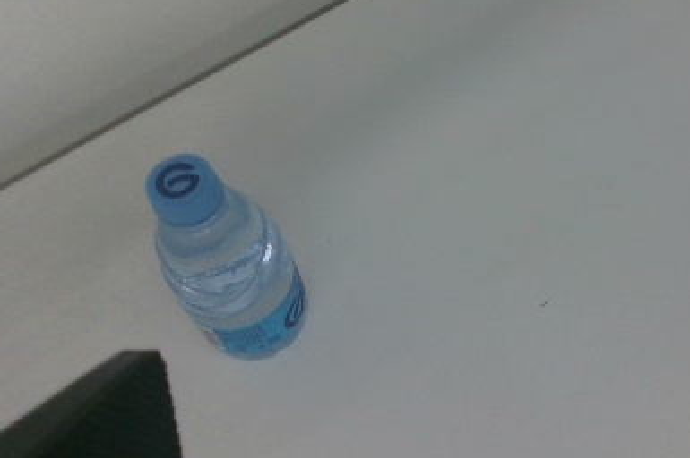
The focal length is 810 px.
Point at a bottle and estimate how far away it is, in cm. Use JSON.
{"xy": [230, 271], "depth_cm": 41.8}
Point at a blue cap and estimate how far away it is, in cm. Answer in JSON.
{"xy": [181, 186], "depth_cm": 37.6}
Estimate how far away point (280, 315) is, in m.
0.468
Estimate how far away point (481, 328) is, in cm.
50.6
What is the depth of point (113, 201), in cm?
56.3
